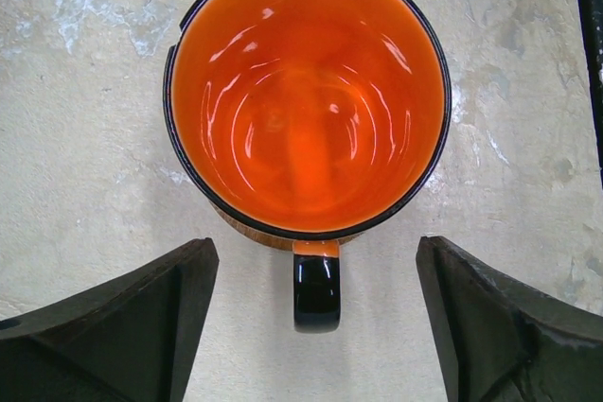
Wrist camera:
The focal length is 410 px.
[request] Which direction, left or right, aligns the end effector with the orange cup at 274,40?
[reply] For the orange cup at 274,40, it's left.
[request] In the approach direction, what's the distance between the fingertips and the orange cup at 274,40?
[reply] 0.062 metres along the approach axis.
